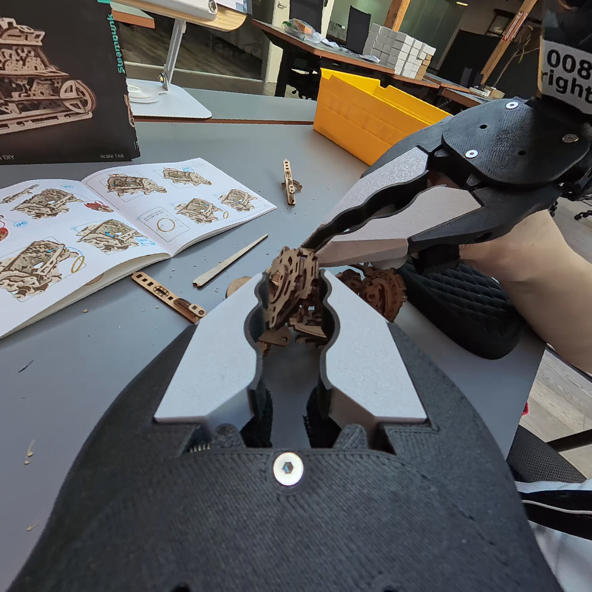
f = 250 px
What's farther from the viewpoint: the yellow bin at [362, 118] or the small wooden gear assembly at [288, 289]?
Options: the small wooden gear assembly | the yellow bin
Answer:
the yellow bin
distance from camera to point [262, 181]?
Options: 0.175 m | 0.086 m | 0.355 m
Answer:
0.355 m
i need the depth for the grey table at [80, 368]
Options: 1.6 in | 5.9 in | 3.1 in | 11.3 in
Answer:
5.9 in
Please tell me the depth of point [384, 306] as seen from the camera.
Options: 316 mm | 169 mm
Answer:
169 mm
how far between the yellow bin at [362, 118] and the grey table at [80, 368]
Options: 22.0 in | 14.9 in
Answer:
22.0 in
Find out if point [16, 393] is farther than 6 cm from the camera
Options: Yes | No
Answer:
Yes
